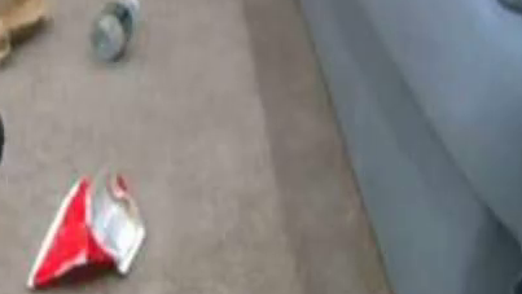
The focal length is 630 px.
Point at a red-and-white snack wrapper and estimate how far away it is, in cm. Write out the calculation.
Position in the image: (95, 233)
Opposite edges: (54, 221), (132, 261)
Size in the image = √((132 - 54)² + (261 - 221)²) = 88 px
Physical size ≈ 10.0 cm
Depth = focal length · physical size / size in the image = 630 · 10.0 / 88 = 71.6 cm
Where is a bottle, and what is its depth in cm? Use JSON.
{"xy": [117, 20], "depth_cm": 108.3}
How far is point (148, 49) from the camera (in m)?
1.147
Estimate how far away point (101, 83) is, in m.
1.033
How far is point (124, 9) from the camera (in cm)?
110.6
